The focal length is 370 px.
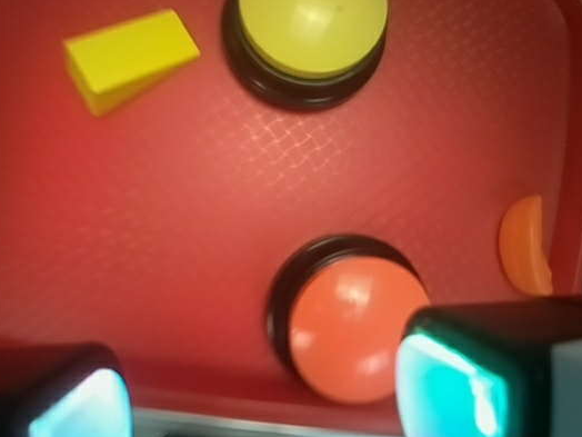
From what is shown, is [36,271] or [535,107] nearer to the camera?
[36,271]

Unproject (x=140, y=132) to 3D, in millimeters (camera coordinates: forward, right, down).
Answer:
(191, -80, -46)

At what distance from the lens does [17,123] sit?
0.181 m

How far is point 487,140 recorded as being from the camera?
219mm

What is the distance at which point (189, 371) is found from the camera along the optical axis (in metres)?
0.194

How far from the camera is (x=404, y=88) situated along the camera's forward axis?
0.696ft

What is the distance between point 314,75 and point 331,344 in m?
0.128

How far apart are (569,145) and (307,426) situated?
0.756 ft

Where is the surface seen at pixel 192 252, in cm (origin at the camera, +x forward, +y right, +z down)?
(19.5, -5.3, 1.8)

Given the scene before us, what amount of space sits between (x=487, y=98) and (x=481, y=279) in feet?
0.352

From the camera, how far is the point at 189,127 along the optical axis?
0.639 ft

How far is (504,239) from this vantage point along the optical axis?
0.700ft

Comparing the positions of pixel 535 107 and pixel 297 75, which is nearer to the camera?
pixel 297 75

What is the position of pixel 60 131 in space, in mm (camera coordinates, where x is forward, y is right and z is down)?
(185, -122, -47)

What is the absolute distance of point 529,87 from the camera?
22.4 cm

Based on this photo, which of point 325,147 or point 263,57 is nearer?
point 263,57

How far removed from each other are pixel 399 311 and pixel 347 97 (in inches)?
4.44

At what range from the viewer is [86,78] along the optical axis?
0.548 feet

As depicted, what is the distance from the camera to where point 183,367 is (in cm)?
19.4

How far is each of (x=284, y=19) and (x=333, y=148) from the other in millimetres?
70

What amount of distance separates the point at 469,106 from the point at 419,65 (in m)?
0.038
